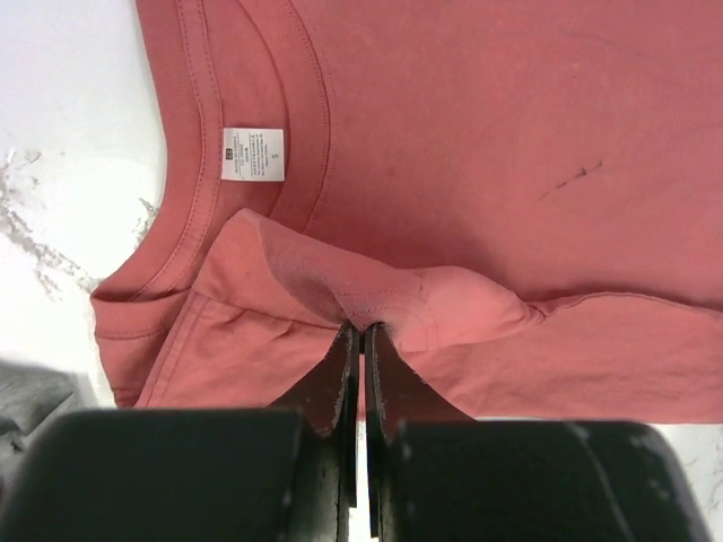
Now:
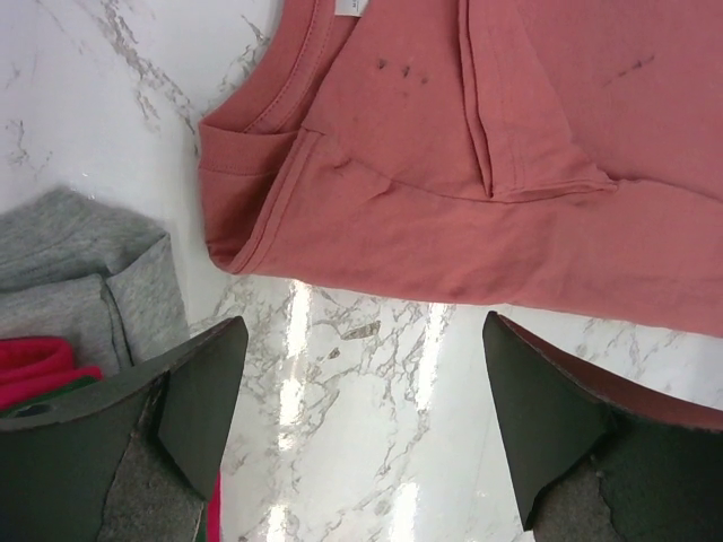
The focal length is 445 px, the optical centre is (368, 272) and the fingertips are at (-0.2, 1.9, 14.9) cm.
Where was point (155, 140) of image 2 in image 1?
[59, 309]
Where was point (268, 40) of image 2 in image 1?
[157, 210]
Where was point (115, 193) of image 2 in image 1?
[27, 356]
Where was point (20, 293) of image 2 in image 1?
out of view
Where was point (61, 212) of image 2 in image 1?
out of view
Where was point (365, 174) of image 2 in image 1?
[262, 320]
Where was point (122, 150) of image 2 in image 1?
[29, 321]
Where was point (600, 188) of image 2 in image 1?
[526, 320]
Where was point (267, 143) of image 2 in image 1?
[158, 306]
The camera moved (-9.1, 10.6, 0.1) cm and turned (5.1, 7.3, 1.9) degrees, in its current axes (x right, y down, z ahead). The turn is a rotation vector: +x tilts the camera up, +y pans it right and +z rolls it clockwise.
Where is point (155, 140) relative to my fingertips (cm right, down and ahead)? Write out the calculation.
Match in image 1: (59, 309)
Lens distortion: small
With the camera's turn undone = (59, 309) rotated by (-5.1, -7.3, -1.9) degrees = (-37, 368)
Disparity in y = 368 - 140 = 228 px
Pixels from centre = 368 - 272 = 96 px
Depth = (focal length × move down - pixels from centre × move ahead) / disparity = (445 × 10.6 - 96 × 0.1) / 228 = (4717 - 9.6) / 228 = 4707.4 / 228 = 20.6 cm
Right of the camera = (x - centre x) × depth / focal length = (155 - 368) × 20.6 / 445 = -9.9 cm
Down from the camera = (y - centre y) × depth / focal length = (140 - 272) × 20.6 / 445 = -6.1 cm
Offset = (right, down, depth) - fingertips = (-9.9, -6.1, 20.6) - (-0.2, 1.9, 14.9) = (-9.7, -8.0, 5.7) cm
Between the fingers? no
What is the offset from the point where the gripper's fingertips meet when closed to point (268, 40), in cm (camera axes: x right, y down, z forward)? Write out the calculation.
Match in image 1: (157, 210)
Lens distortion: small
With the camera's turn undone = (157, 210) rotated by (-5.1, -7.3, -1.9) degrees = (83, 255)
Disparity in y = 255 - 40 = 215 px
Pixels from centre = 255 - 272 = -17 px
Depth = (focal length × move down - pixels from centre × move ahead) / disparity = (445 × 10.6 - (-17) × 0.1) / 215 = (4717 - (-1.7)) / 215 = 4718.7 / 215 = 21.9 cm
Right of the camera ≈ -5.0 cm
Down from the camera ≈ -11.6 cm
Offset = (right, down, depth) - fingertips = (-5.0, -11.6, 21.9) - (-0.2, 1.9, 14.9) = (-4.8, -13.5, 7.0) cm
Between the fingers? no
